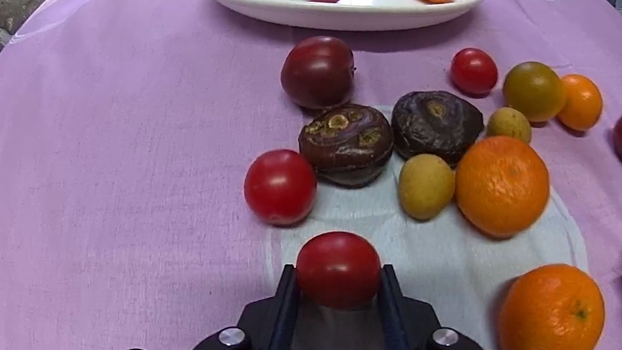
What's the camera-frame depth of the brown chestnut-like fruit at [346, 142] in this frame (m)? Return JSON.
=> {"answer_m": 0.138}
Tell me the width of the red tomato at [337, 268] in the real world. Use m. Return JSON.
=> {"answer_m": 0.030}
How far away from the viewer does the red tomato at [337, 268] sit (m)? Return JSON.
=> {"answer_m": 0.109}
